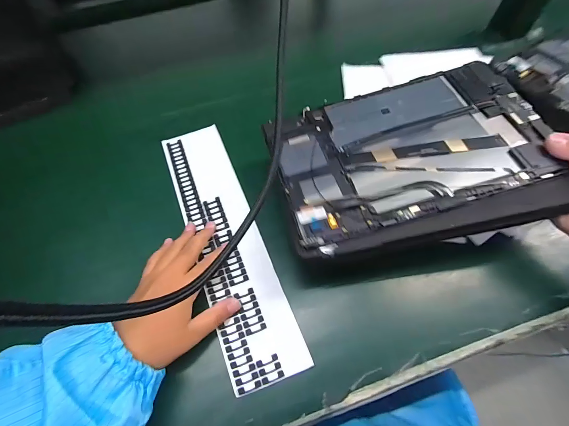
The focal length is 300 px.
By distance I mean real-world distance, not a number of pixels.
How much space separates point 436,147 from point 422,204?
0.207 ft

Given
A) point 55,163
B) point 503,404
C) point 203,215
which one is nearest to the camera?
point 203,215

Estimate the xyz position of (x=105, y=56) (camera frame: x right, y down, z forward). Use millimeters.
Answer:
(-425, -369, 709)

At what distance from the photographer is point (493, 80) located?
0.305m

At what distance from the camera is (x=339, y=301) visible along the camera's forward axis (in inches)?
10.89

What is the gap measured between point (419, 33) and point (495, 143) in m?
0.550

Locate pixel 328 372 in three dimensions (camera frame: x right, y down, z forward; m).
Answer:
(0.037, 0.135, 0.252)

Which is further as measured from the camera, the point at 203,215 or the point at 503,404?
the point at 503,404

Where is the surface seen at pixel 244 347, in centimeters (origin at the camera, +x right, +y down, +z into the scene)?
(-3.5, 11.9, 26.2)

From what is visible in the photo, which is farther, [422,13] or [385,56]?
[422,13]

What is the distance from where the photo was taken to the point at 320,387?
0.247m

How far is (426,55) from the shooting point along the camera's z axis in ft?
1.461

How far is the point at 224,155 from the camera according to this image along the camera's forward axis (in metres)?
0.367

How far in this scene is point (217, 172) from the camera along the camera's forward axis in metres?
0.355

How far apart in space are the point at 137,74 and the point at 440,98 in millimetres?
735

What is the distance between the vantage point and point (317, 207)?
25.6cm

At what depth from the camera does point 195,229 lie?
0.315 metres

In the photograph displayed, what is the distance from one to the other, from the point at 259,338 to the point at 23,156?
45.5cm

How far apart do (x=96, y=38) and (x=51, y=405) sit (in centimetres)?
77.9

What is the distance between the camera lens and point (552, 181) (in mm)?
247

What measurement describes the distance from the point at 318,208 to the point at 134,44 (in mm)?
745

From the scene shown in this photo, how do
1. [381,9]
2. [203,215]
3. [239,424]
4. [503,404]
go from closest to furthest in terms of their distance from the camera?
[239,424] < [203,215] < [503,404] < [381,9]

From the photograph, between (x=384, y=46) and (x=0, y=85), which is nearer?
(x=0, y=85)
